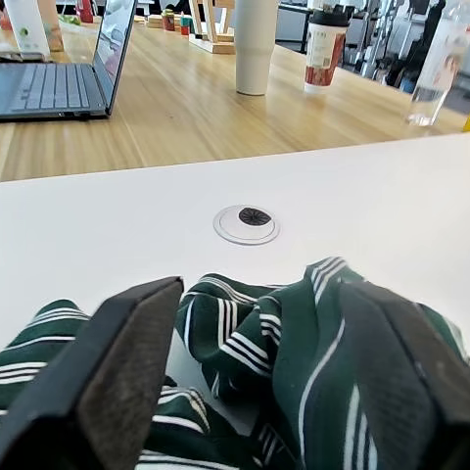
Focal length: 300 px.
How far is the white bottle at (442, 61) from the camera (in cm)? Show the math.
Real size ≈ 5.9 cm
Endpoints: (427, 56), (459, 68)
Size in pixels = √((459 - 427)² + (68 - 56)²) = 34 px
Distance from the camera = focal length × real size / size in pixels = 300 × 5.9 / 34 = 52.1 cm
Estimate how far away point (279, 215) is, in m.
0.281
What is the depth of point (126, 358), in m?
0.065
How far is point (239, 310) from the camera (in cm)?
14.7
